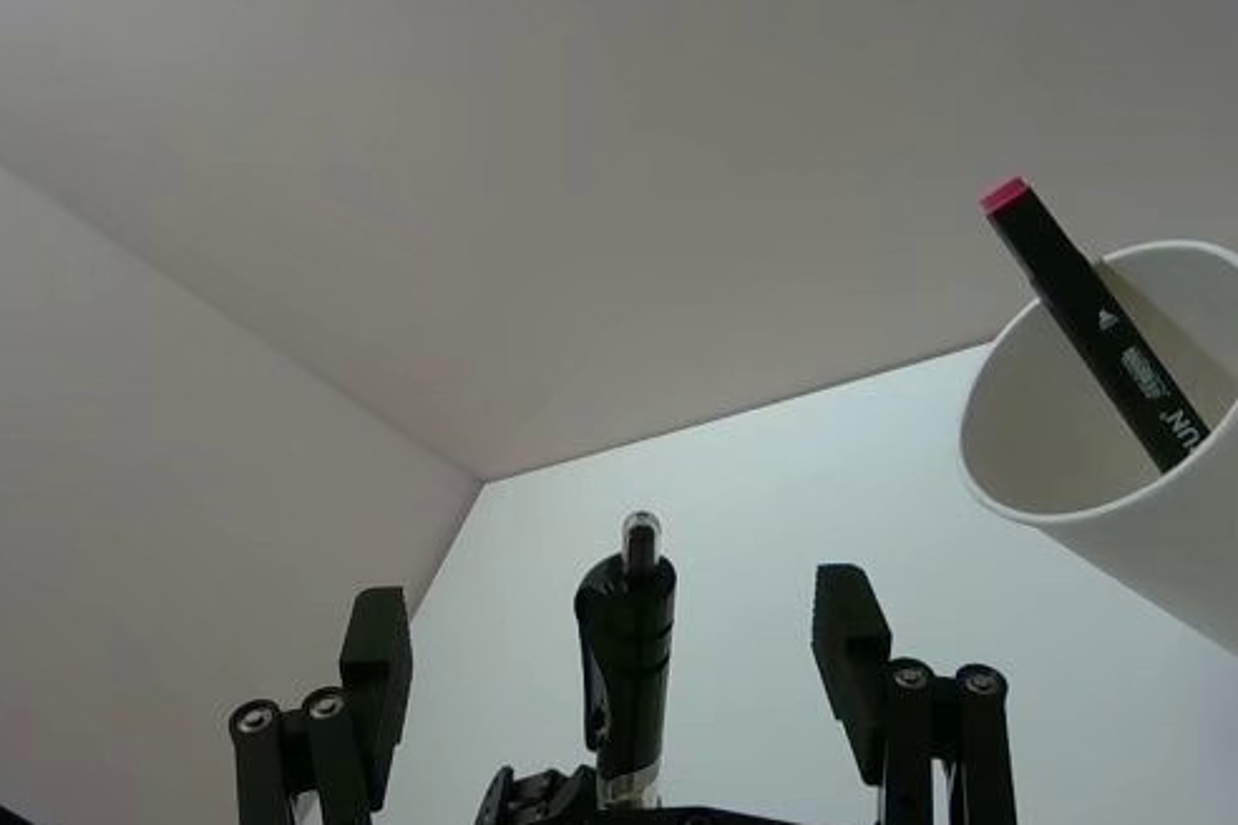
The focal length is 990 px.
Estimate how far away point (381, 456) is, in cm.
88.5
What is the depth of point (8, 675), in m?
0.71
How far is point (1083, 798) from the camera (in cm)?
33.5
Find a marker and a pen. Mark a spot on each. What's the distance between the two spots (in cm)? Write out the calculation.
Marker: pixel (1083, 320), depth ≈ 28.9 cm
Pen: pixel (627, 655), depth ≈ 16.6 cm
Offset across the image ≈ 14.9 cm
Depth offset = 28.9 - 16.6 = 12.3 cm
Total distance = √(offset across the image² + depth offset²) = √(14.9² + 12.3²) = 19.3 cm
